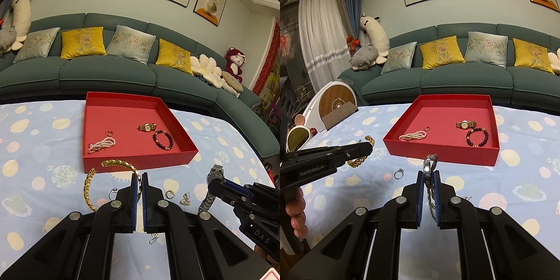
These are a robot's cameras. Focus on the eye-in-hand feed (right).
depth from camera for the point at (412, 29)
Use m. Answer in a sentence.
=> The range from the camera to the point at (412, 29) is 1.326 metres.
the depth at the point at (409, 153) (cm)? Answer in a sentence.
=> The point at (409, 153) is at a depth of 28.8 centimetres.
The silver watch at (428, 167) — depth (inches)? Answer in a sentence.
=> Looking through the camera, the silver watch at (428, 167) is about 4.8 inches away.
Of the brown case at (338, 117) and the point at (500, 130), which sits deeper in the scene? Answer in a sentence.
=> Comparing how far the brown case at (338, 117) and the point at (500, 130) are from the camera, the farther is the brown case at (338, 117).
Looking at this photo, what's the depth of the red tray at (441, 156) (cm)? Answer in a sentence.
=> Looking through the camera, the red tray at (441, 156) is about 25.6 centimetres away.
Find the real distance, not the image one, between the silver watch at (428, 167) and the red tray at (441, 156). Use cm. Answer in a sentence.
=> Measured point to point, the silver watch at (428, 167) and the red tray at (441, 156) are 13.9 centimetres apart.
